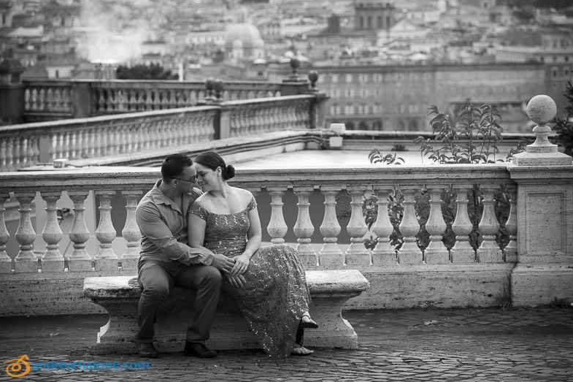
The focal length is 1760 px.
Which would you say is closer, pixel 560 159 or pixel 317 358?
pixel 317 358

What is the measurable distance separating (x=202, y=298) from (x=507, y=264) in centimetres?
290

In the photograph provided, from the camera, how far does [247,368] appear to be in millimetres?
8919

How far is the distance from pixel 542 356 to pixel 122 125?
16.9 metres

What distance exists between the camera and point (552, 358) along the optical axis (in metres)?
9.25

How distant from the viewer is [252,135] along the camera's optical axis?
27.0m

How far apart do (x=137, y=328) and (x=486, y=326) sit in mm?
2336

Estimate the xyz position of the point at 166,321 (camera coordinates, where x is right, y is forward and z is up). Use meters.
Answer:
(-0.65, 9.51, -0.70)

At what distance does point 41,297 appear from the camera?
1098 cm

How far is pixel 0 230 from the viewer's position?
1084 centimetres

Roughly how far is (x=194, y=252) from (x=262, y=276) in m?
0.38

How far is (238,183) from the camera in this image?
1116cm

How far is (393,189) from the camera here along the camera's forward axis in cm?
1226

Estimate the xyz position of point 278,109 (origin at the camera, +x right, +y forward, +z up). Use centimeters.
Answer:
(-14, 3158, 147)

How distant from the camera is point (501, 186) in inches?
446

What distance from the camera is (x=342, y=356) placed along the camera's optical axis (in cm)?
937

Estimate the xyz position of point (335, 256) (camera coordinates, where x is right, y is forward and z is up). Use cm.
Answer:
(31, 1114, -41)

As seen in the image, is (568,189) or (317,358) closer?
(317,358)

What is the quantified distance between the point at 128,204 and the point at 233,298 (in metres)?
1.78

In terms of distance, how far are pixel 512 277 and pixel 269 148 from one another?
48.2ft

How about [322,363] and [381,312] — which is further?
[381,312]
